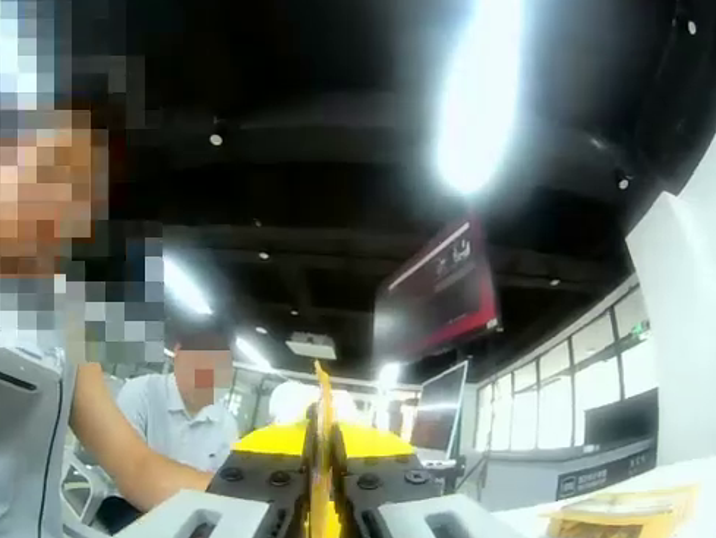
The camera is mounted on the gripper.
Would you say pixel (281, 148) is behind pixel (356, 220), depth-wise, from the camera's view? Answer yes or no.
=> No
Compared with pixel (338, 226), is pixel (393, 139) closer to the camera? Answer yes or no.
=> Yes
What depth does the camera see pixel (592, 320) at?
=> About 13.1 ft
